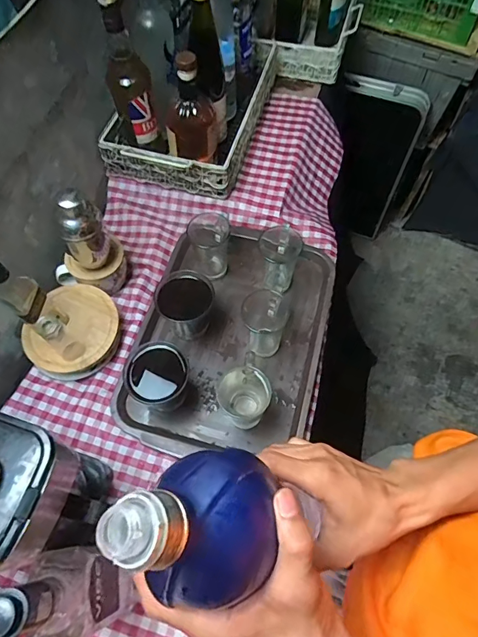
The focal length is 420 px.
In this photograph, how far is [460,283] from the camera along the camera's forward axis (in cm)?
153.3

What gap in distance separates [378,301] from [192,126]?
3.264 ft

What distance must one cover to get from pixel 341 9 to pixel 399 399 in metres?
1.07

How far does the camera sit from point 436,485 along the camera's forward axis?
334 millimetres

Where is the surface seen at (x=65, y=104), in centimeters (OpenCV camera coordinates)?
(-27.8, -34.2, 66.6)

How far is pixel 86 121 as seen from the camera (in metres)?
0.72

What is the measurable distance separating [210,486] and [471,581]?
0.22 metres

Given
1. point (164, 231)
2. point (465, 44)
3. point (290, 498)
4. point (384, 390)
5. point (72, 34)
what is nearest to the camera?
point (290, 498)

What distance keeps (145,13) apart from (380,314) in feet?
3.74

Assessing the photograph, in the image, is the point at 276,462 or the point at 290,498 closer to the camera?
the point at 290,498

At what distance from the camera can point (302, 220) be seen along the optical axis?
82.4 centimetres

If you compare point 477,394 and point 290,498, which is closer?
point 290,498

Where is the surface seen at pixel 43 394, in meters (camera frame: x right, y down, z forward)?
(-0.311, 0.120, 0.675)

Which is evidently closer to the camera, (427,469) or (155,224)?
(427,469)

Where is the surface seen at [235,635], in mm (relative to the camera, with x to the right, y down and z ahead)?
(-2, 184, 252)

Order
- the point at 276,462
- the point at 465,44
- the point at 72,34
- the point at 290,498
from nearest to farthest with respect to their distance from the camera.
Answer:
1. the point at 290,498
2. the point at 276,462
3. the point at 72,34
4. the point at 465,44

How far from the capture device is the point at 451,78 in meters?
1.12

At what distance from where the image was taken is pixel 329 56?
0.91 m

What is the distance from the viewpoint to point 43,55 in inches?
23.66

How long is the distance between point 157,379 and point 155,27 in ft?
1.94

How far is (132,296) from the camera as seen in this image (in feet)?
2.48

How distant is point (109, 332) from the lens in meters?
0.67

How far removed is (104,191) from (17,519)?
614mm
